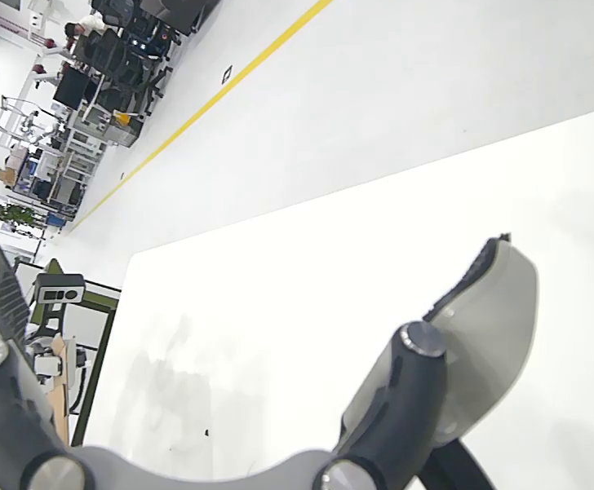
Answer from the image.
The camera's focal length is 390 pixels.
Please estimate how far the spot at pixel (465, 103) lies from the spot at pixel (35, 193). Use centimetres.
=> 507.0cm
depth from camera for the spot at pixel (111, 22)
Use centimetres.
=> 302.2cm
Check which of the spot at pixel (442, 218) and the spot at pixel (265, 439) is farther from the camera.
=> the spot at pixel (265, 439)
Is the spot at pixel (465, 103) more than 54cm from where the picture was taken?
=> yep
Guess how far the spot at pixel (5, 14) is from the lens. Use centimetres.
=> 518.7cm
